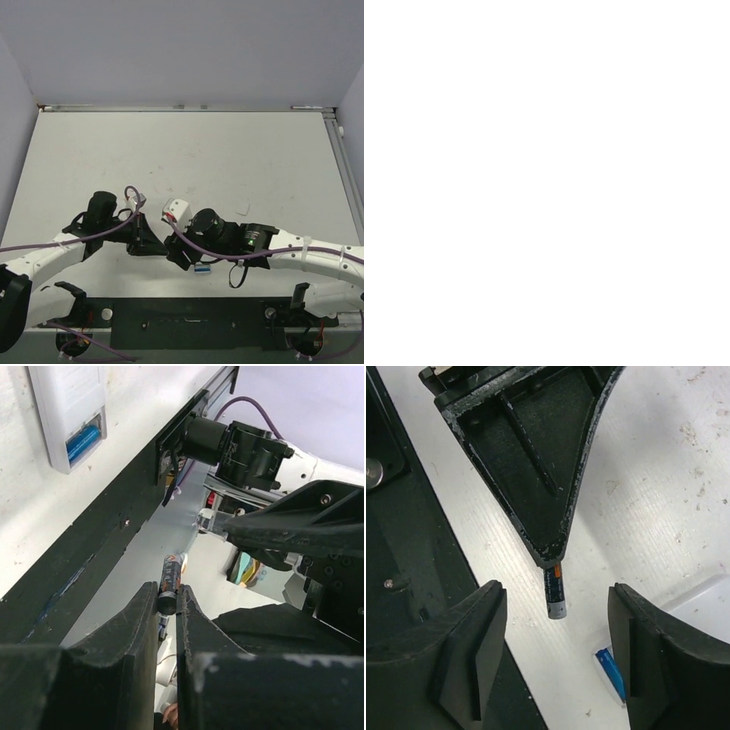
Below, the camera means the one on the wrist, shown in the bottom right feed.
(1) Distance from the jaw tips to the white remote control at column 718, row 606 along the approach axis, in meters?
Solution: Approximately 0.045 meters.
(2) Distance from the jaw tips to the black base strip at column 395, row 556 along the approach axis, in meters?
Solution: Approximately 0.112 meters.
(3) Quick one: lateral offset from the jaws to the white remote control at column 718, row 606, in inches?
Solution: That's 4.8 inches to the right.
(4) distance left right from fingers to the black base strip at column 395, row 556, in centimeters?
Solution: Estimate: 15.5 centimeters to the left.
